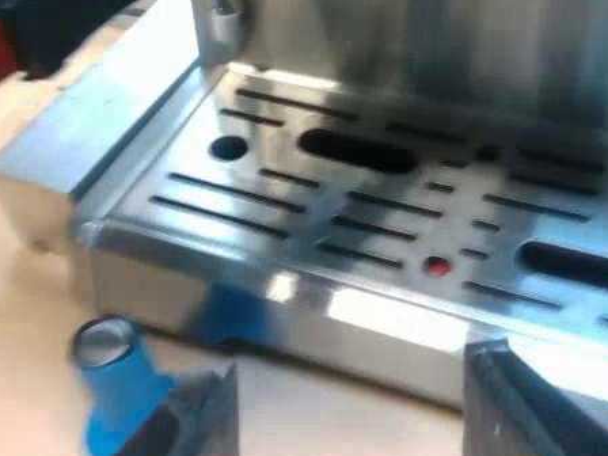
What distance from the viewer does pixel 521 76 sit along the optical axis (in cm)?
35.5

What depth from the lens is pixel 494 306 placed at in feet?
0.973

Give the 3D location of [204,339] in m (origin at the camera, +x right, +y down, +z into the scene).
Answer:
(-0.043, 0.048, 0.358)

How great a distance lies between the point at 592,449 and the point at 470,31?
286mm

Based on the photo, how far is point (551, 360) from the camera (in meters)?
0.280

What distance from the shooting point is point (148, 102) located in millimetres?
413

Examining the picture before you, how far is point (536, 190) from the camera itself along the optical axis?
33.5cm

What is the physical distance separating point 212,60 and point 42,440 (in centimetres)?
20.0

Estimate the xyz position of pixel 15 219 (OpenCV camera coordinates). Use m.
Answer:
(-0.140, -0.004, 0.412)

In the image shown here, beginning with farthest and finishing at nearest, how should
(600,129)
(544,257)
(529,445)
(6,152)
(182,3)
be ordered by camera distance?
(182,3) > (6,152) > (600,129) > (544,257) > (529,445)

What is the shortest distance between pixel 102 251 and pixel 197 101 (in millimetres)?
98

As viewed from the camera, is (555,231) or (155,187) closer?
(555,231)

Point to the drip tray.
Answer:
[335, 215]

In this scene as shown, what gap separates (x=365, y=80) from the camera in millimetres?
398

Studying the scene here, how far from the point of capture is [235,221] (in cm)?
34.4

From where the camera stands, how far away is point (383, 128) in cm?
37.4

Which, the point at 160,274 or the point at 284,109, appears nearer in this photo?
the point at 160,274

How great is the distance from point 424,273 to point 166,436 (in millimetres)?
220
